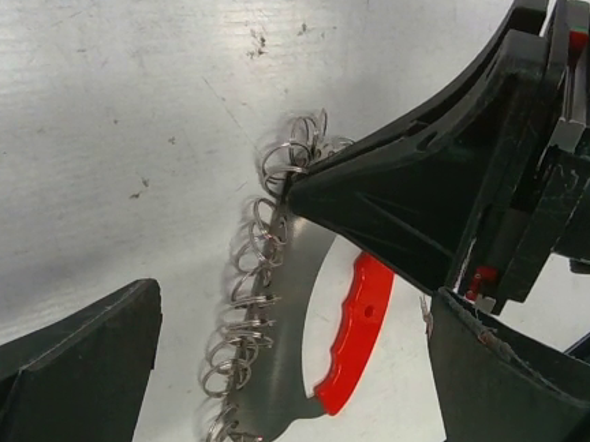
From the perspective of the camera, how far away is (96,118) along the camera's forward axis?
0.196m

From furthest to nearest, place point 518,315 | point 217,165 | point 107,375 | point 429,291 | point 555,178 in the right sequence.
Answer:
point 518,315
point 217,165
point 429,291
point 555,178
point 107,375

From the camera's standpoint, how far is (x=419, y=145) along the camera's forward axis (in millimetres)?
184

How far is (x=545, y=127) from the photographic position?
149 mm

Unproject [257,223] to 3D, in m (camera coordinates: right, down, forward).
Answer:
(-0.017, 0.001, 0.245)

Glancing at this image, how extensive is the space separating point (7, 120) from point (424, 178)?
0.141 metres

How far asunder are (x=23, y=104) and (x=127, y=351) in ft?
0.343

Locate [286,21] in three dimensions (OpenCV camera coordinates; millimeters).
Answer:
(-4, -88, 238)

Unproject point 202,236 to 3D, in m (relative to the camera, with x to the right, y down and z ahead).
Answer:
(-0.039, 0.007, 0.229)

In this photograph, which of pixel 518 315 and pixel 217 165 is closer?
pixel 217 165

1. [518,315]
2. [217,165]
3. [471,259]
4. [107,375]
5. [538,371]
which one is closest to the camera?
[538,371]

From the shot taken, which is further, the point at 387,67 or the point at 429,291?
the point at 387,67

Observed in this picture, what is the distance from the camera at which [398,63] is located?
28.3cm

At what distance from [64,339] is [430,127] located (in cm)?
13.8

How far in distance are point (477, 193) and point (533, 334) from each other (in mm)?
301

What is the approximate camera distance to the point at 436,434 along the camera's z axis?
0.359 metres

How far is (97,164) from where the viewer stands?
19.9 centimetres

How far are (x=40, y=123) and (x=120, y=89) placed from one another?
0.102 feet

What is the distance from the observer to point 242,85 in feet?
0.754

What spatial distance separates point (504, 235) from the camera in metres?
0.172

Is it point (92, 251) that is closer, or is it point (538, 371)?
point (538, 371)

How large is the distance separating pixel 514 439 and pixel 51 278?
0.167 meters

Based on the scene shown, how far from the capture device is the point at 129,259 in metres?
0.211
